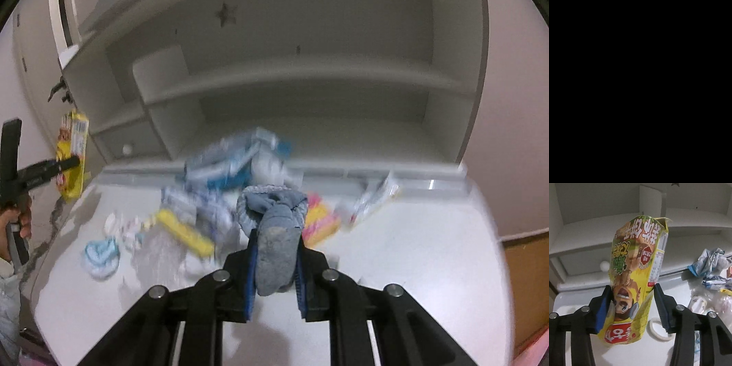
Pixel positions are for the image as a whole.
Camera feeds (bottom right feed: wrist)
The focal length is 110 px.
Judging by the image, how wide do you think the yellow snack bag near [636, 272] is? 4.6 cm
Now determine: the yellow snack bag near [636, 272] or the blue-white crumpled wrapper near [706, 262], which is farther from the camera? The blue-white crumpled wrapper
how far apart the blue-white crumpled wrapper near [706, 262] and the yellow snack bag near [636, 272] 24.7 cm
